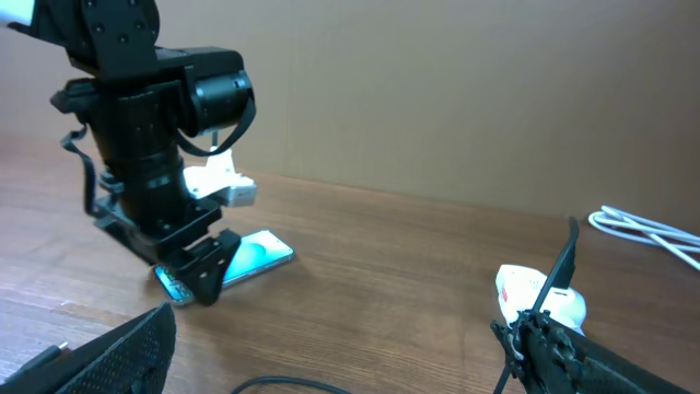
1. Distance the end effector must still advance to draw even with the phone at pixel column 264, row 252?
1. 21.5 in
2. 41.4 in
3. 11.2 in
3
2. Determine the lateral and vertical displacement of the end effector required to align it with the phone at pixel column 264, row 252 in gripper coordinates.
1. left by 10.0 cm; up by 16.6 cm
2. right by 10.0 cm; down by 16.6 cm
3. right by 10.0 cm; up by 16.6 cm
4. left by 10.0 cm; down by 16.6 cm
4
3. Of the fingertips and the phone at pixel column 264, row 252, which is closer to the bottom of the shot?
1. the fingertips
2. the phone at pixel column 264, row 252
1
